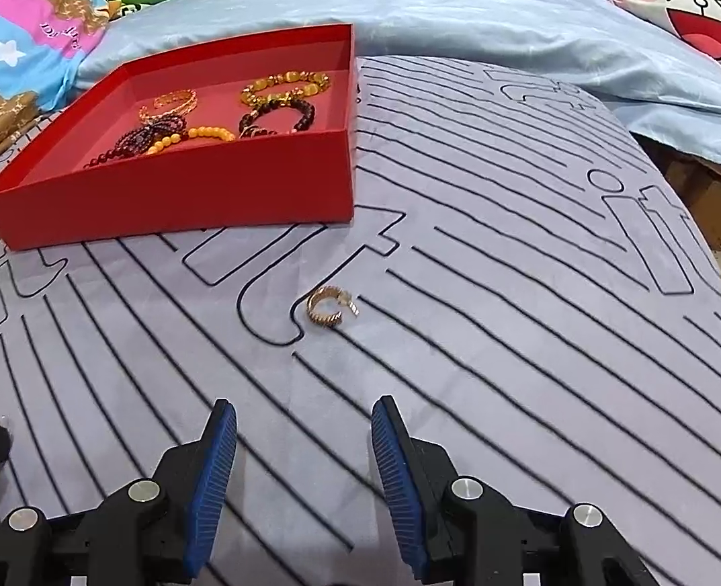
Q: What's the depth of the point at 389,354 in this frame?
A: 156 mm
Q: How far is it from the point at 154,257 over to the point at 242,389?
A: 97 mm
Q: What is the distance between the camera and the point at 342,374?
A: 151 mm
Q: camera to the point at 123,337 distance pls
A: 166 mm
